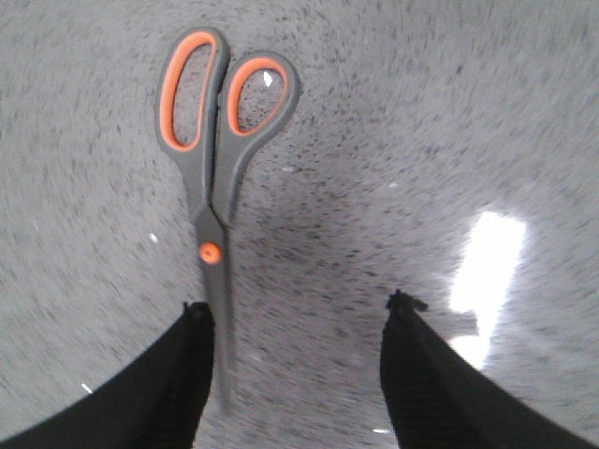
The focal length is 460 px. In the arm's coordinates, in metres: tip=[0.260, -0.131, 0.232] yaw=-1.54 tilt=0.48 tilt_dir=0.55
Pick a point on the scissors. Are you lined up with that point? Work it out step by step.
Scissors: at (212, 163)
Going straight down, the gripper lands at: (350, 286)
Gap right in the picture ≈ -0.075 m
Gap up in the picture ≈ 0.062 m
Picture right, in the arm's axes = (cos(yaw), sin(yaw)) = (cos(-1.54), sin(-1.54)) = (0.031, -1.000)
Picture up, in the arm's axes = (-sin(yaw), cos(yaw)) = (1.000, 0.031)
Move = gap right · picture right + gap up · picture up = -0.075 · (0.031, -1.000) + 0.062 · (1.000, 0.031) = (0.060, 0.077) m
New position = tip + move = (0.260, -0.131) + (0.060, 0.077) = (0.320, -0.054) m
Distance to move = √(0.060² + 0.077²) = 0.098 m
Lined up (within 0.02 m)? 0.098 ≥ 0.02, so no
